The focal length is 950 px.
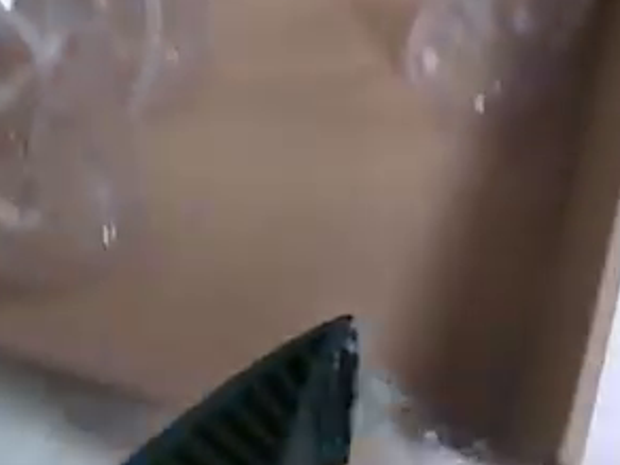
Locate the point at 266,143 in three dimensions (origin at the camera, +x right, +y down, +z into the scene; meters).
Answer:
(-0.013, -0.027, 0.289)

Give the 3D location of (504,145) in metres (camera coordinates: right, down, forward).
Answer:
(0.060, -0.027, 0.293)

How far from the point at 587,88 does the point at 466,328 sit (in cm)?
9.4

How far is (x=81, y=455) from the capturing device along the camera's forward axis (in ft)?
0.79

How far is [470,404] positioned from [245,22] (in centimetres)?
14.1

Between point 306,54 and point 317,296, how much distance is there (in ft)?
0.27

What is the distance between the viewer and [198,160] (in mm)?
285

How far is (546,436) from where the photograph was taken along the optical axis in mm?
199

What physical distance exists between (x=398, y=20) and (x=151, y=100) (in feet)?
0.28

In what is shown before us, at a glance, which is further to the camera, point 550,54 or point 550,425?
point 550,54

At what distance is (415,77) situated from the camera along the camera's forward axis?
0.30 meters

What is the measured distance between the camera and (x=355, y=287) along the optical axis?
269 mm

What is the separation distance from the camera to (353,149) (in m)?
0.29

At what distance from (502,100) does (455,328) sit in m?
0.08

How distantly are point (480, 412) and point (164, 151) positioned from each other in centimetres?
11.7

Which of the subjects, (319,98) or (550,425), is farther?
(319,98)

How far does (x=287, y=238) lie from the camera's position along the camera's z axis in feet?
0.90

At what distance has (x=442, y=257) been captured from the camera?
275 mm

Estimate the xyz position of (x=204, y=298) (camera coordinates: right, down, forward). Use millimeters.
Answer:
(-28, 18, 266)

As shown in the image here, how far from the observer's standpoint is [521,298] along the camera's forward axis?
0.885ft
